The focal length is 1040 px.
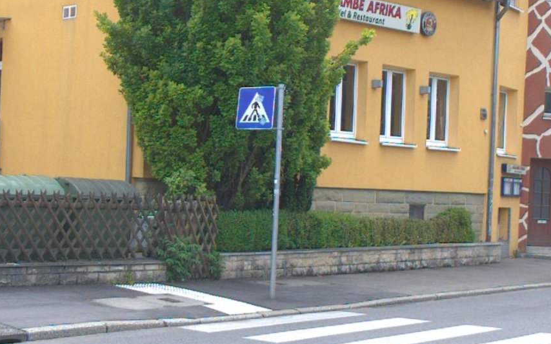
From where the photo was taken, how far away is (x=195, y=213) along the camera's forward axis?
1638 cm

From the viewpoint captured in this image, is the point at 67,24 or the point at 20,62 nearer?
the point at 67,24

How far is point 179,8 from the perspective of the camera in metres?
16.8

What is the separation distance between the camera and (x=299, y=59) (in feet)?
54.7

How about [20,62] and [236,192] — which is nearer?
[236,192]

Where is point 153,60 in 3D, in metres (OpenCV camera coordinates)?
(-1.96, -1.70, 16.70)

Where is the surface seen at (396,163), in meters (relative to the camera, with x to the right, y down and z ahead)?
(2.59, -0.17, 22.74)

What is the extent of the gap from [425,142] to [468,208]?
1.84 m

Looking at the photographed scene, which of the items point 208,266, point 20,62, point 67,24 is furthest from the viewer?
point 20,62

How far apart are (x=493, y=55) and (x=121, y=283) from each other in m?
13.2

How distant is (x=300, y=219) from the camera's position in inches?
748

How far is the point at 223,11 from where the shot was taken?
16.1 meters

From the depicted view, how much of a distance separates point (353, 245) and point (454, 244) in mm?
3298

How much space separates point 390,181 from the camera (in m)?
22.6

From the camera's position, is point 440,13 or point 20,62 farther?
point 440,13

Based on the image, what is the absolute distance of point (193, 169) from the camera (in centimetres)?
1691

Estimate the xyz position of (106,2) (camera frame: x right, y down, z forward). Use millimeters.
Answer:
(-3112, -2976, 19112)

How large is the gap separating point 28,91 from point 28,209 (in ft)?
25.4

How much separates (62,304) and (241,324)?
2.21m

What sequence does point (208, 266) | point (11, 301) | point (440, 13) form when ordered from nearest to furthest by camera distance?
point (11, 301), point (208, 266), point (440, 13)

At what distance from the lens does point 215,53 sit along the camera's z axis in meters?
16.2

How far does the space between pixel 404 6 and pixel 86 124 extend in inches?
299

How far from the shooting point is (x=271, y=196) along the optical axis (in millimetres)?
17796
